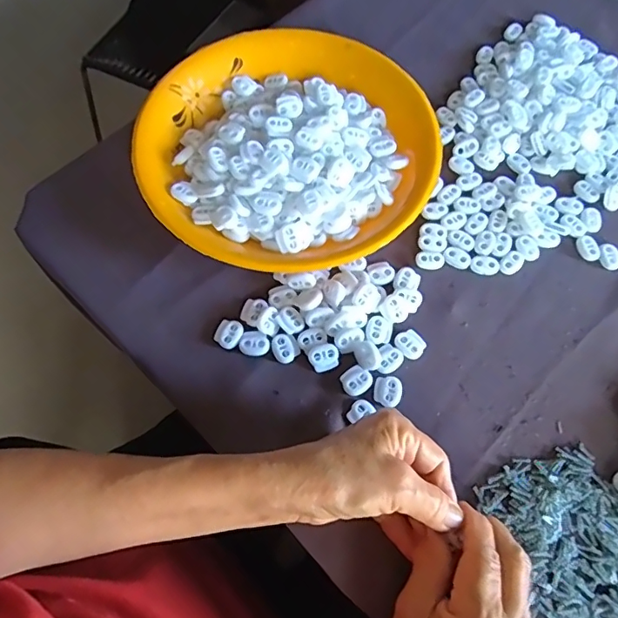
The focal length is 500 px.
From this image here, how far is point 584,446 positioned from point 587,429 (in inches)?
0.57

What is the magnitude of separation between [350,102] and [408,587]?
377 mm

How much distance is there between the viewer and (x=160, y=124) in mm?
426

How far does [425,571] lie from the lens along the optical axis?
0.288 meters

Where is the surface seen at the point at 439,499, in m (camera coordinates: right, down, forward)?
(0.073, 0.105, 0.280)

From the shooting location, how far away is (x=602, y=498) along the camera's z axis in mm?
334

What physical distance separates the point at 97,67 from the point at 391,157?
0.554m

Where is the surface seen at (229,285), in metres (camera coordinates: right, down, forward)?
(-0.062, -0.019, 0.394)

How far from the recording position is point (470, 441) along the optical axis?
0.354m

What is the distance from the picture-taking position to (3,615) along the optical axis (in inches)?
10.25

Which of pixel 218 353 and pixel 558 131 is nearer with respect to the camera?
pixel 218 353

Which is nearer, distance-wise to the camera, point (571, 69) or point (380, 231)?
point (380, 231)

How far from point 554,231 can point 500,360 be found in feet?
0.409

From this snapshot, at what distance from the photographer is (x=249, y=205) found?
15.23 inches

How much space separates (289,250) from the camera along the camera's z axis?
0.378 meters

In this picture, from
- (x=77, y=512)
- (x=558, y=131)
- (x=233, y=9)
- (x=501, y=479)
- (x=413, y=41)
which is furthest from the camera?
(x=233, y=9)

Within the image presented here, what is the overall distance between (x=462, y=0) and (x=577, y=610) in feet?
1.846

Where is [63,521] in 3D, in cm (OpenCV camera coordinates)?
(-13.2, 11.5, 27.3)

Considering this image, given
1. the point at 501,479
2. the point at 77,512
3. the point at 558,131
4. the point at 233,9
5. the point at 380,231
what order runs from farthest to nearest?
the point at 233,9 → the point at 558,131 → the point at 380,231 → the point at 501,479 → the point at 77,512

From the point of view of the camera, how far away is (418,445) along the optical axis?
0.987 ft

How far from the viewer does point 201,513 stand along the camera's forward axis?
0.279m

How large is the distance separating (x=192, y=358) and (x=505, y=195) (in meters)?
0.292

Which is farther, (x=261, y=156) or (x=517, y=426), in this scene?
(x=261, y=156)
